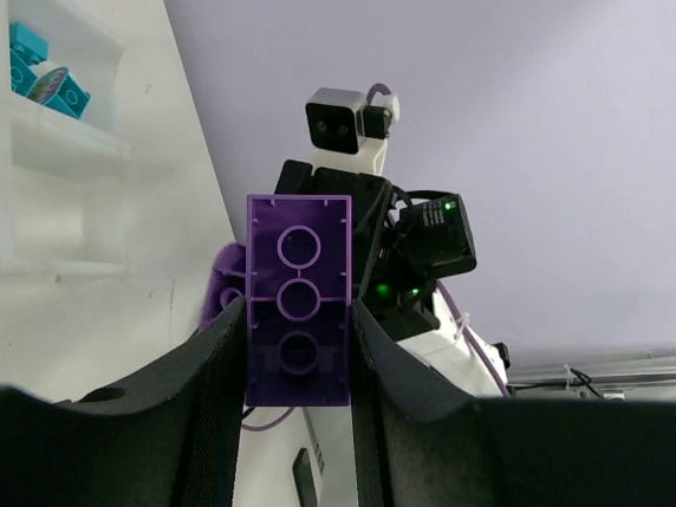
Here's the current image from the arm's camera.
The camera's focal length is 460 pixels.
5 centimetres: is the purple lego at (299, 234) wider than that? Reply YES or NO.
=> NO
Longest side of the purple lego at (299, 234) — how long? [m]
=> I'd put the purple lego at (299, 234) at 0.061 metres.
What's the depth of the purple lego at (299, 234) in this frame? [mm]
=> 137 millimetres from the camera.
